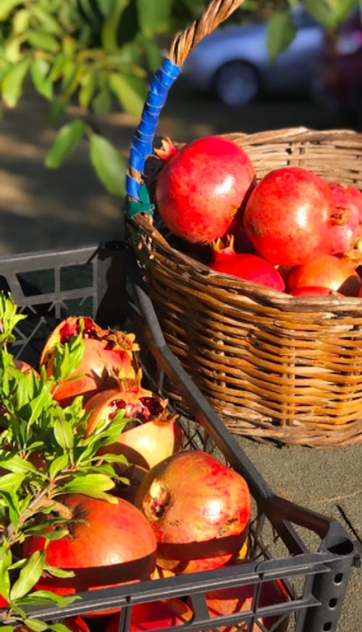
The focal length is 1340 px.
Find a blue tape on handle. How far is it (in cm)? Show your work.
Location: (150, 121)
Opposite edges: (127, 193), (168, 59)
Size in the image = √((168 − 127)² + (193 − 59)²) = 140 px
Actual size ≈ 13.3 cm
Distance from the camera = focal length × actual size ÷ size in the image = 1340 × 13.3 ÷ 140 = 127.3 cm
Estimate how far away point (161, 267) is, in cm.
123.4
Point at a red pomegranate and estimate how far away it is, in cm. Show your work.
Location: (98, 546)
Opposite edges: (24, 556), (153, 531)
Size in the image = √((153 − 24)² + (556 − 531)²) = 131 px
Actual size ≈ 9.0 cm
Distance from the camera = focal length × actual size ÷ size in the image = 1340 × 9.0 ÷ 131 = 92.1 cm
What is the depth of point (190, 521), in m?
0.960
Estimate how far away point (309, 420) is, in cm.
126.1
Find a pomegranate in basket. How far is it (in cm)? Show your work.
Location: (195, 511)
Opposite edges: (179, 453), (211, 567)
Size in the image = √((211 − 179)² + (567 − 453)²) = 118 px
Actual size ≈ 8.5 cm
Distance from the camera = focal length × actual size ÷ size in the image = 1340 × 8.5 ÷ 118 = 96.5 cm
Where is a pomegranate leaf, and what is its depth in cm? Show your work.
Location: (108, 164)
Opposite edges: (94, 133), (121, 195)
Size in the image = √((121 − 94)² + (195 − 133)²) = 68 px
Actual size ≈ 6.9 cm
Distance from the camera = focal length × actual size ÷ size in the image = 1340 × 6.9 ÷ 68 = 136.0 cm
